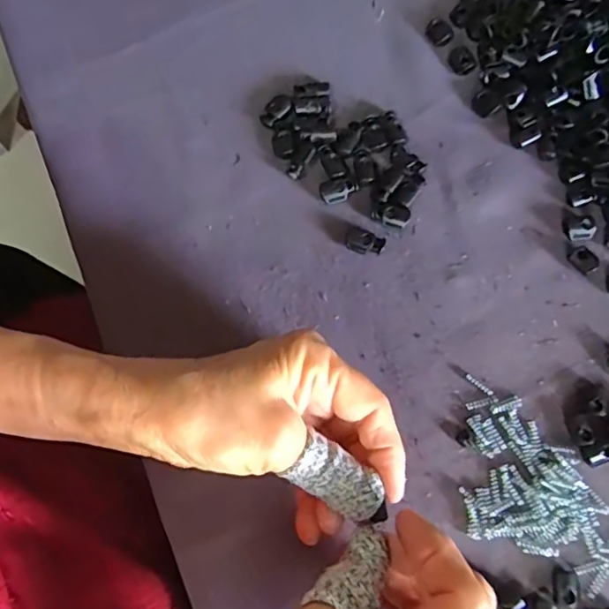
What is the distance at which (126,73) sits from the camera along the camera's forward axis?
33.8 cm

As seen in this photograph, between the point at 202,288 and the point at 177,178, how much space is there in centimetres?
6.6

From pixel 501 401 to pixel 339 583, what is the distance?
0.410 feet

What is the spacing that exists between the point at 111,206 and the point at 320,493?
0.624 ft

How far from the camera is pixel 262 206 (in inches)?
12.37

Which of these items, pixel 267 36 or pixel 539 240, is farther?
pixel 267 36

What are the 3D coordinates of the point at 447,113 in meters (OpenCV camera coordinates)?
(0.082, -0.110, 0.330)

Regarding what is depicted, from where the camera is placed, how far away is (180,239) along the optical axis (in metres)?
0.307

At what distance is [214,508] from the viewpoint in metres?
0.272

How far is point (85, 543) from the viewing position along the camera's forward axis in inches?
10.68

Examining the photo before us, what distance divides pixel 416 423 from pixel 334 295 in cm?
7.7

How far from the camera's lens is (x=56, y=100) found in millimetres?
337

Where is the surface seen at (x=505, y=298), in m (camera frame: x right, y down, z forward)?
(0.105, -0.003, 0.299)

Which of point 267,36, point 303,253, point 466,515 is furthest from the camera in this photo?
point 267,36

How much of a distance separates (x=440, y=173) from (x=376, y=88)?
0.064m

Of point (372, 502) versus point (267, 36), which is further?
point (267, 36)

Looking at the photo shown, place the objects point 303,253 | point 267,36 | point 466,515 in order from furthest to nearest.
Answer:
point 267,36
point 303,253
point 466,515

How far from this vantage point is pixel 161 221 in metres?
0.310

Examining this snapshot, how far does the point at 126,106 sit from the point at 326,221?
0.138m

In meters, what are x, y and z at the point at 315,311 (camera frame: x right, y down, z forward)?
(0.006, 0.003, 0.300)

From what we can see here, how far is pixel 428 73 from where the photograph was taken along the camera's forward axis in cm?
33.5

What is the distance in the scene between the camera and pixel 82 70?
341 millimetres

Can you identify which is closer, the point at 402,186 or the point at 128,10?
the point at 402,186
